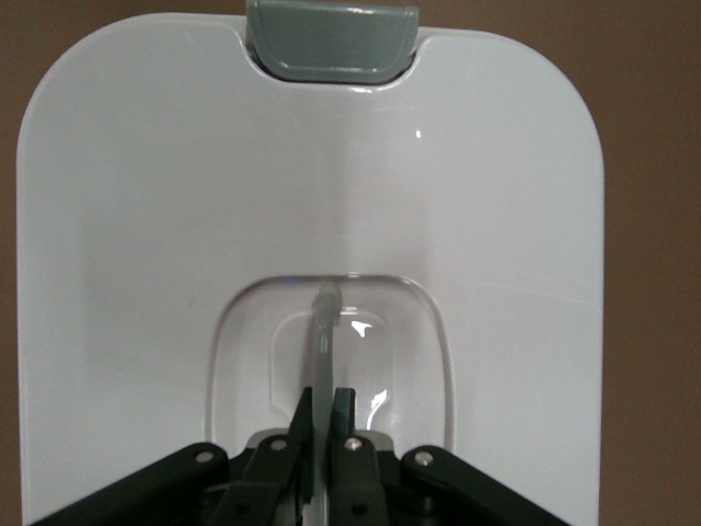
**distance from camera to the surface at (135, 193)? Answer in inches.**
About 6.8 inches from the camera.

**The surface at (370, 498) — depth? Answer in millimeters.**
Maybe 89 millimeters.

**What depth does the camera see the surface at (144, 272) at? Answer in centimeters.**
It's roughly 17.0 centimeters from the lens.

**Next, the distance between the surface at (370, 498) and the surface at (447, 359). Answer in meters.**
Straight line: 0.093 meters.

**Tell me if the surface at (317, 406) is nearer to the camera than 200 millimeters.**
Yep

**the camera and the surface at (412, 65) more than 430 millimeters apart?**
Nope

